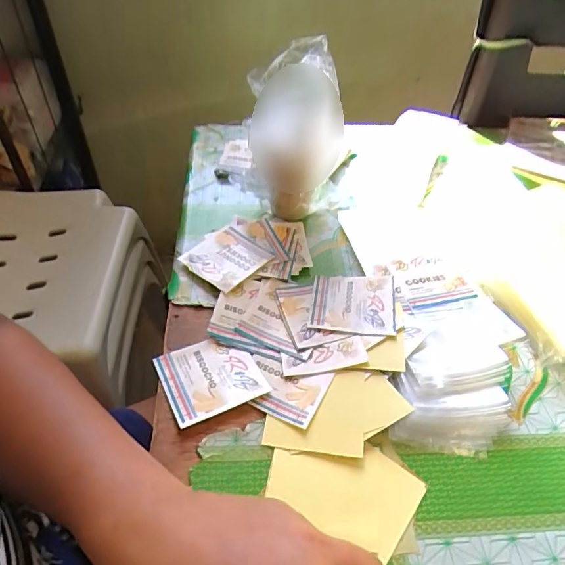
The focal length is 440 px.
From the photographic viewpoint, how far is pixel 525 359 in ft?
1.27

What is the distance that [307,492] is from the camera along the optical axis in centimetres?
30.0

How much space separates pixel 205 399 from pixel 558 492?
0.26 meters

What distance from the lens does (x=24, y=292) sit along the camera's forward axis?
1.889 ft

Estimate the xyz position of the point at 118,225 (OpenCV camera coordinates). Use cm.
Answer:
(-23.4, -8.1, 62.8)

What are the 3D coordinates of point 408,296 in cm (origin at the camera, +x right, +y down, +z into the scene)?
(11.8, 1.3, 41.2)

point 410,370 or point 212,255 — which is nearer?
point 410,370

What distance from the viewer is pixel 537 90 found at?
0.67m

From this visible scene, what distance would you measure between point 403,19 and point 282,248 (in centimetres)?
60.0

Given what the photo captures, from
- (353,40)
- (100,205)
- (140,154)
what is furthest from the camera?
(140,154)

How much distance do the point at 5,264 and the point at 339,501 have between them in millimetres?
551

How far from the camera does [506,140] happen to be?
63.2 cm

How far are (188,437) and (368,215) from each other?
33.3cm

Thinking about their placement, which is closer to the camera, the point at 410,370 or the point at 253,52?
the point at 410,370

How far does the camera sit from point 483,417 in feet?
1.11

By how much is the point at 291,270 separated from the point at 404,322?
0.390ft

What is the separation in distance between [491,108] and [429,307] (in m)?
0.44

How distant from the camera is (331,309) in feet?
1.31

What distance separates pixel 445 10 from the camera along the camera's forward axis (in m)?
0.85

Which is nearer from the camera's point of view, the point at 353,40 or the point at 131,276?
the point at 131,276

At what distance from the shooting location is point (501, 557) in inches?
11.04

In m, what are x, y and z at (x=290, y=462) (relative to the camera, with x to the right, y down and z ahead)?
(0.005, 0.128, 0.312)

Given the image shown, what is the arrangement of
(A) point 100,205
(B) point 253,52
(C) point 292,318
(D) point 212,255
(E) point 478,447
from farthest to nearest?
(A) point 100,205 → (B) point 253,52 → (D) point 212,255 → (C) point 292,318 → (E) point 478,447
